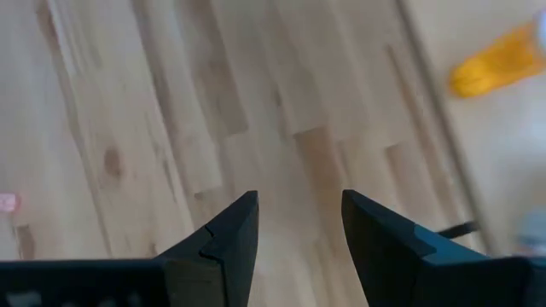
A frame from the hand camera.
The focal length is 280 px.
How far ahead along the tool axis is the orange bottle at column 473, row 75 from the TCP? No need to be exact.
222 mm
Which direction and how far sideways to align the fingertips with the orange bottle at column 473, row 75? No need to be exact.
right by 207 mm
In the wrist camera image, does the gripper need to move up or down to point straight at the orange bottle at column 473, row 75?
up
